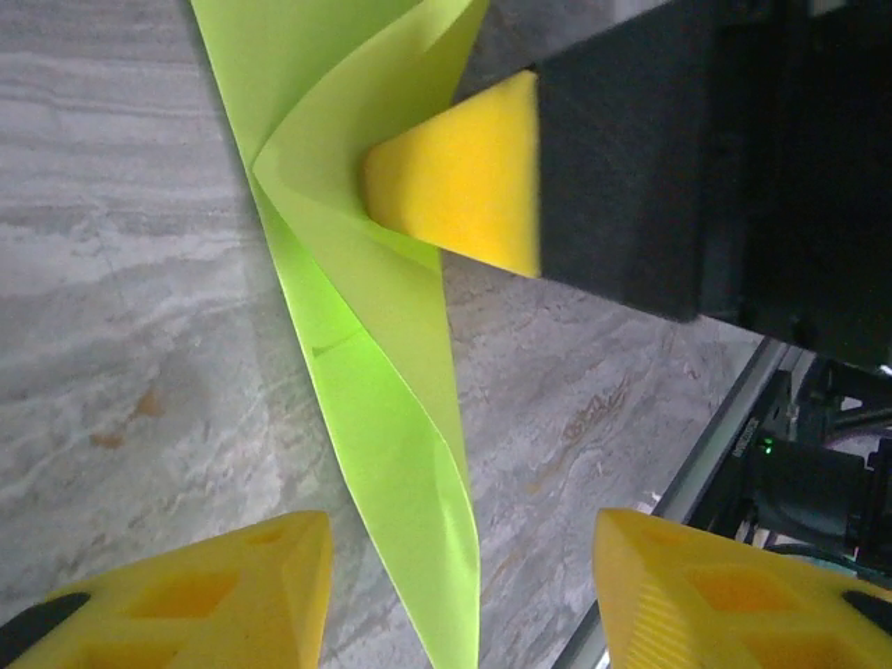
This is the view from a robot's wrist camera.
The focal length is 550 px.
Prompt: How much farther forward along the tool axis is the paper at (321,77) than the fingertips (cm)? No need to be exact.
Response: 5 cm

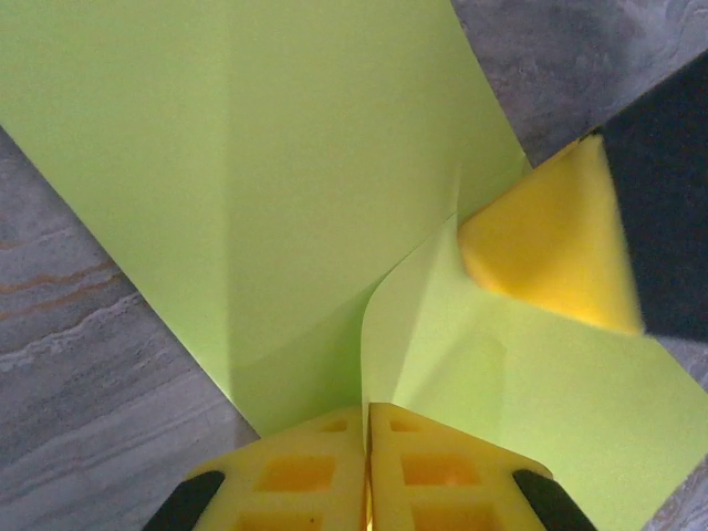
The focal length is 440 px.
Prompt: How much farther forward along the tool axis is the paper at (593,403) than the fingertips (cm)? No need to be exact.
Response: 3 cm

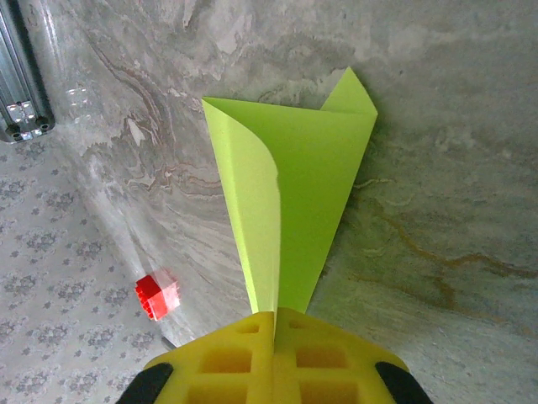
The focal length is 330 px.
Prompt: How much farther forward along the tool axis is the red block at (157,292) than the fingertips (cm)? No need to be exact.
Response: 26 cm

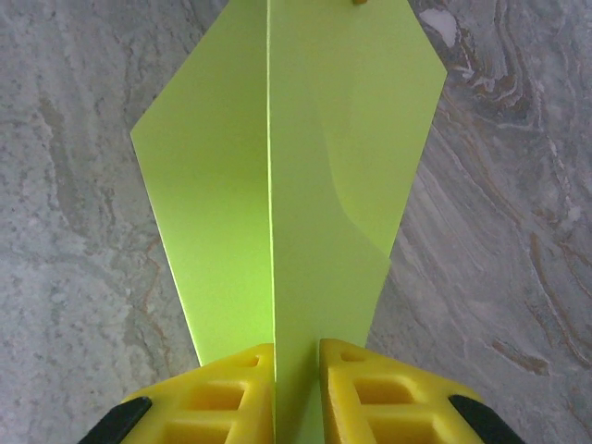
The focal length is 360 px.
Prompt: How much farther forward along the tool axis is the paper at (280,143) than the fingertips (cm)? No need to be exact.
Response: 4 cm

